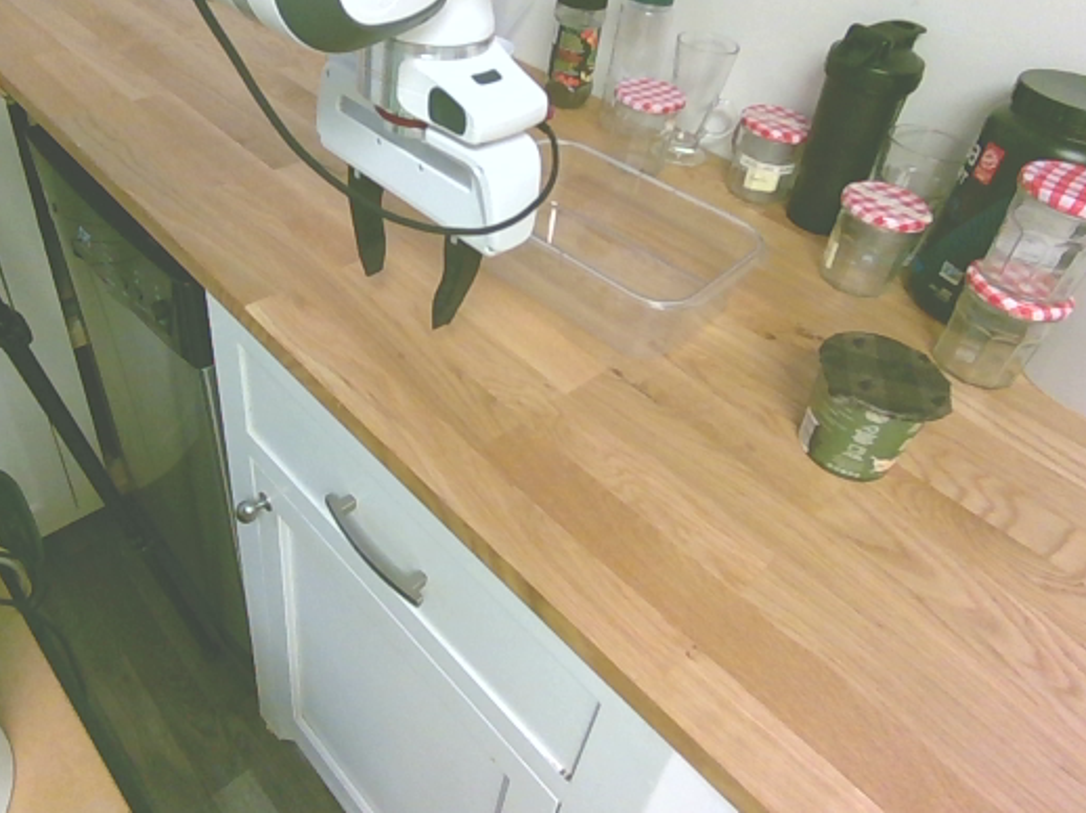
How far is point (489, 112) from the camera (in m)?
0.490
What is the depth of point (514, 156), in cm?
51.3
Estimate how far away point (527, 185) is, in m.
0.527
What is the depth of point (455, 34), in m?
0.496
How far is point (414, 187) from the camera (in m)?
0.574
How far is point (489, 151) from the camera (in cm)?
50.3
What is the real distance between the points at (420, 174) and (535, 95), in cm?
9.9
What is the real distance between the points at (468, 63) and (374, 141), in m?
0.109
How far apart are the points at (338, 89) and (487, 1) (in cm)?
14.4
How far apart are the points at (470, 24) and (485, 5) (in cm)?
1.7
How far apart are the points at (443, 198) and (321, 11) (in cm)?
17.3
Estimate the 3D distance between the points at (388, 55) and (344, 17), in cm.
9.2
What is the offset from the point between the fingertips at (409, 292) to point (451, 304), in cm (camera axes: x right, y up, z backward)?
3.5, -1.0, 4.1
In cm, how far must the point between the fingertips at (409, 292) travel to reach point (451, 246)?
9.2
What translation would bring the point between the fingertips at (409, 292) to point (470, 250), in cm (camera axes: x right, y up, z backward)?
5.0, 2.8, 7.5
